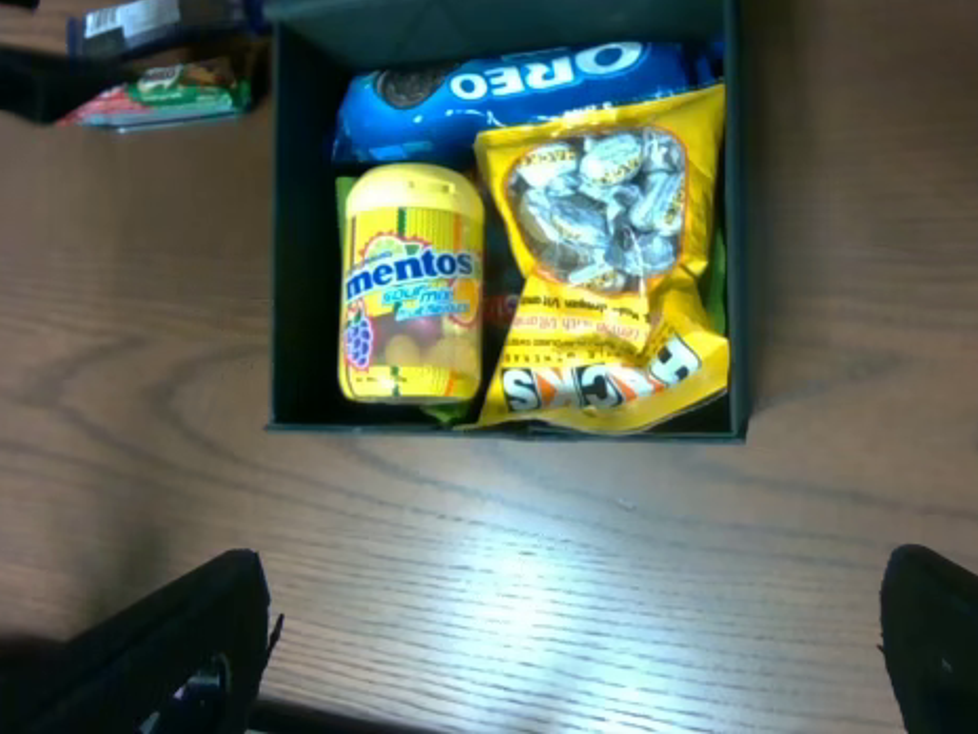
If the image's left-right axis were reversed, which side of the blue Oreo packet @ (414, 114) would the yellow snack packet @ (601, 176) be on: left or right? left
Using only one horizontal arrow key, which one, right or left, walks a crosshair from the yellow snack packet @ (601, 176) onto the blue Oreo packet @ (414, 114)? left
